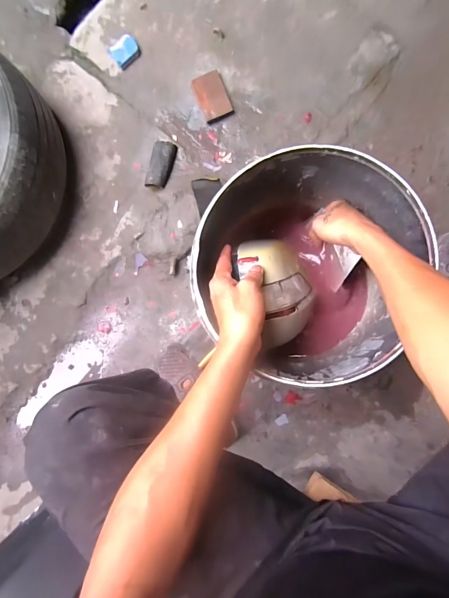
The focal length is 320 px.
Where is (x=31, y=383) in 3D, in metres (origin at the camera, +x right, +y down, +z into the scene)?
(-0.486, 0.214, 0.787)

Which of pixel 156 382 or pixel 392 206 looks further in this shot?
pixel 156 382

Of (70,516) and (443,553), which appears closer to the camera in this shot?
(70,516)

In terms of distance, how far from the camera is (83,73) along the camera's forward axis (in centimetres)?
83.2

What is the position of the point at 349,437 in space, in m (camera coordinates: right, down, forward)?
(0.290, 0.323, 0.731)

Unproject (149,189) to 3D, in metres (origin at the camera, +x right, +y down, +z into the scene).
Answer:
(-0.184, -0.269, 0.781)

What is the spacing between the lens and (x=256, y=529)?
0.386 meters

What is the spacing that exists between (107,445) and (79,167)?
29.17 inches

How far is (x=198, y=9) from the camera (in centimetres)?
80.7

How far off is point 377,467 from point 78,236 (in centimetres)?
90.1

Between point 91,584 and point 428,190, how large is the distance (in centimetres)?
92.8

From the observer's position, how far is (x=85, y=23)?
33.41 inches

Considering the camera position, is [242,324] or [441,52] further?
[441,52]

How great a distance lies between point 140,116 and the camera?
80.7cm

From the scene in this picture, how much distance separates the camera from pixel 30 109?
0.674 meters

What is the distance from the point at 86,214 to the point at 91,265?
0.135 meters

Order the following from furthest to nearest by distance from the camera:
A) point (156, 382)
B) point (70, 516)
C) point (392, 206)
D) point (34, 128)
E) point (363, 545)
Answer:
point (34, 128) → point (156, 382) → point (392, 206) → point (363, 545) → point (70, 516)

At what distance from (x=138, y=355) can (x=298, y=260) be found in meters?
0.468

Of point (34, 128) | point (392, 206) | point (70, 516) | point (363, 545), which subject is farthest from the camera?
point (34, 128)

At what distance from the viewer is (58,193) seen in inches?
29.69

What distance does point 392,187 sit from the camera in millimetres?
410

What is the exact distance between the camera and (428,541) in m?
0.376

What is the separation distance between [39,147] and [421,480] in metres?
0.922
